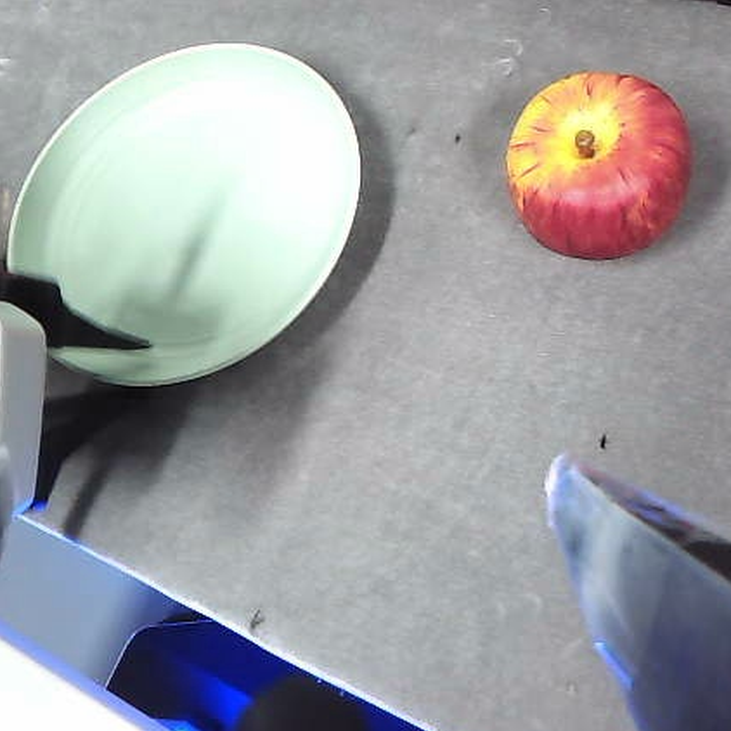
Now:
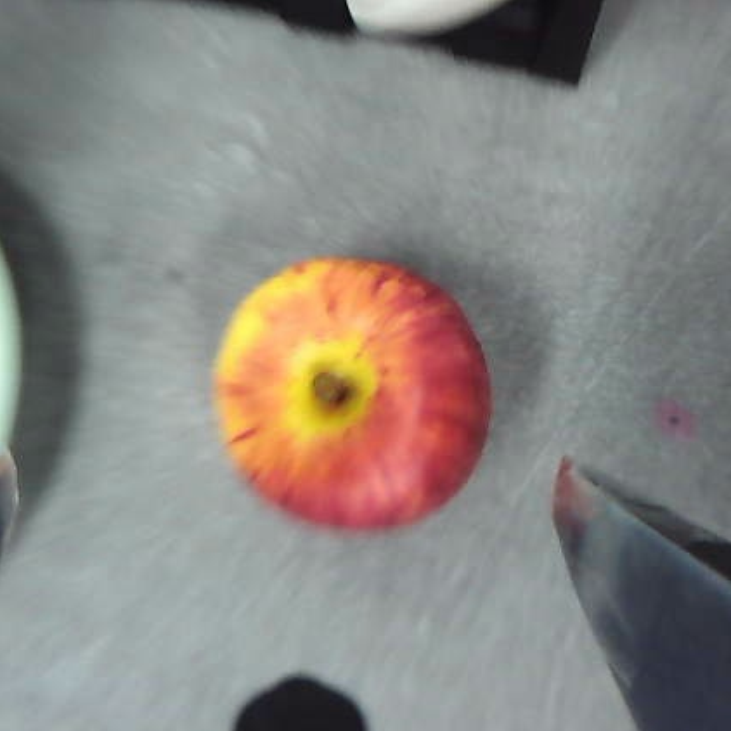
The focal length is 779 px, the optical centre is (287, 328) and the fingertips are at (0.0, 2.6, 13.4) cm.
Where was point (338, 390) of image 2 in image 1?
[593, 138]
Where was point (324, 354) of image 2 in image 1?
[584, 118]
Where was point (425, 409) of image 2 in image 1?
[651, 140]
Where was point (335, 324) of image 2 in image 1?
[591, 102]
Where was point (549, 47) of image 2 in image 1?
out of view
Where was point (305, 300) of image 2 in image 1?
[572, 90]
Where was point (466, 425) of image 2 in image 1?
[677, 152]
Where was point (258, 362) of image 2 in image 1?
[540, 127]
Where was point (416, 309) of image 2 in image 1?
[645, 89]
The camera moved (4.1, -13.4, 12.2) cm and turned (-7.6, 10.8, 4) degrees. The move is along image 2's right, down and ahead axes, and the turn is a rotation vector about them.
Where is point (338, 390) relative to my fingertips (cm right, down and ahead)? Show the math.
Same point in image 1: (593, 138)
Lens distortion: small
Corrected for the turn = (593, 138) rotated by (7.6, -10.8, -4) degrees = (425, 21)
Disparity in y = 21 − 390 = -369 px
Pixels from centre = 21 − 328 = -307 px
Depth = (focal length × move down − pixels from centre × move ahead) / disparity = (779 × (-13.4) − (-307) × 12.2) / (-369) = (-10438.6 − (-3745.4)) / (-369) = -6693.2 / (-369) = 18.1 cm
Right of the camera = (x − centre x) × depth / focal length = (338 − 287) × 18.1 / 779 = 1.2 cm
Down from the camera = (y − centre y) × depth / focal length = (390 − 328) × 18.1 / 779 = 1.4 cm
From the fingertips = (right, down, depth) − fingertips = (1.2, 1.4, 18.1) − (0.0, 2.6, 13.4) = (1.2, -1.2, 4.7) cm
Between the fingers? no
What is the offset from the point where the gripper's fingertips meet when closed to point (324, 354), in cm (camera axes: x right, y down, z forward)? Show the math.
Same point in image 1: (584, 118)
Lens distortion: small
Corrected for the turn = (584, 118) rotated by (7.6, -10.8, -4) degrees = (416, 1)
Disparity in y = 1 − 354 = -353 px
Pixels from centre = 1 − 328 = -327 px
Depth = (focal length × move down − pixels from centre × move ahead) / disparity = (779 × (-13.4) − (-327) × 12.2) / (-353) = (-10438.6 − (-3989.4)) / (-353) = -6449.2 / (-353) = 18.3 cm
Right of the camera = (x − centre x) × depth / focal length = (324 − 287) × 18.3 / 779 = 0.9 cm
Down from the camera = (y − centre y) × depth / focal length = (354 − 328) × 18.3 / 779 = 0.6 cm
From the fingertips = (right, down, depth) − fingertips = (0.9, 0.6, 18.3) − (0.0, 2.6, 13.4) = (0.9, -2.0, 4.9) cm
Between the fingers? no
